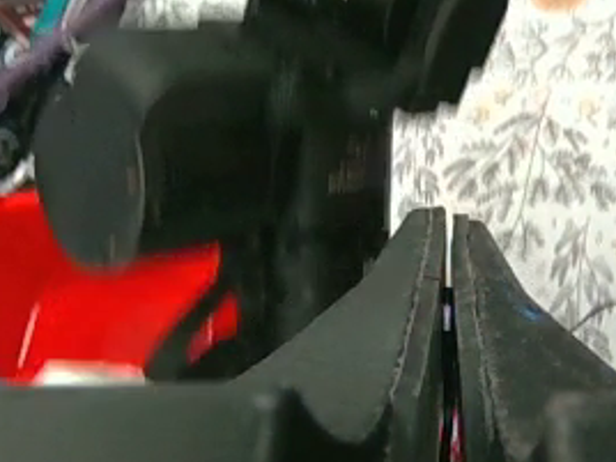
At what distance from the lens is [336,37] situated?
11.48 inches

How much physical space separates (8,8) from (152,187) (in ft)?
1.724

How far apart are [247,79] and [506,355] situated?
0.635ft

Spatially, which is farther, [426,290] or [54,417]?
[426,290]

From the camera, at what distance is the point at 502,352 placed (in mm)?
87

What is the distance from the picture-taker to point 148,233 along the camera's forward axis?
0.850 ft

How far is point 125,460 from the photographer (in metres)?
0.034

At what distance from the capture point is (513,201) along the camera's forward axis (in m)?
0.517

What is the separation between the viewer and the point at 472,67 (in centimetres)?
28.8

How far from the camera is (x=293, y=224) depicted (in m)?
0.302

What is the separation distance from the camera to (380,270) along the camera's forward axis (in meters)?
0.116

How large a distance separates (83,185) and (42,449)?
9.45 inches

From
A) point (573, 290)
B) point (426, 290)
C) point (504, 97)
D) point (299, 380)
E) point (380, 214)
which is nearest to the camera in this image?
point (299, 380)

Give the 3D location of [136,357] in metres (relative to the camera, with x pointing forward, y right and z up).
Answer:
(0.567, -0.098, -0.073)

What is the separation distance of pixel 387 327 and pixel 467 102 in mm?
481

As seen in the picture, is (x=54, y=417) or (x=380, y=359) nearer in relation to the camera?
(x=54, y=417)

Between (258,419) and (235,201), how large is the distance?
0.246m

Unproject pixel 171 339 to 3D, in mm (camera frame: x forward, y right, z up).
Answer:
(338, -47, -37)

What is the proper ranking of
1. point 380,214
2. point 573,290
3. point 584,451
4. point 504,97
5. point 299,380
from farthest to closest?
point 504,97, point 573,290, point 380,214, point 299,380, point 584,451

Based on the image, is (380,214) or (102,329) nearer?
(380,214)

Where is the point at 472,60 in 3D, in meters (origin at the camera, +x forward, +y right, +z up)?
(0.286, 0.053, 0.055)

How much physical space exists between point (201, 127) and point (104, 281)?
0.358m

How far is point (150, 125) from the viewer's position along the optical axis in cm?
25.0
